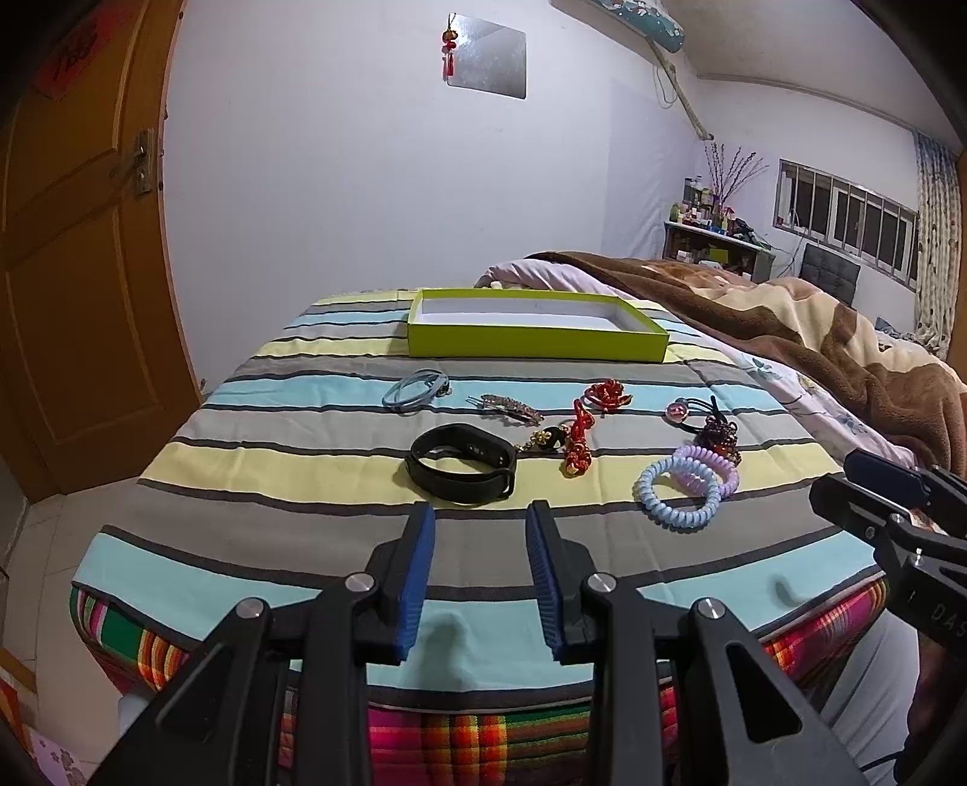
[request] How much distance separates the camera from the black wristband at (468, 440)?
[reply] 23.5 cm from the camera.
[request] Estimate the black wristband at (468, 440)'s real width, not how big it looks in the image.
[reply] Best guess: 6.3 cm.
